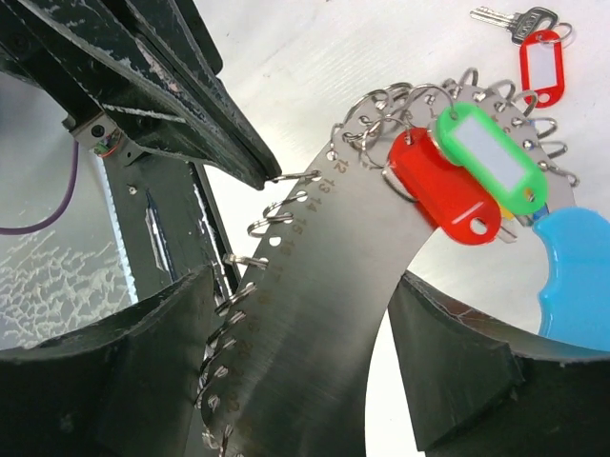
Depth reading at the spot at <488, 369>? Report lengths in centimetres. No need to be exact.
7 centimetres
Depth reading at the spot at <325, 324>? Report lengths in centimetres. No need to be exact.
12 centimetres
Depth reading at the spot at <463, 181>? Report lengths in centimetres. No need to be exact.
13 centimetres
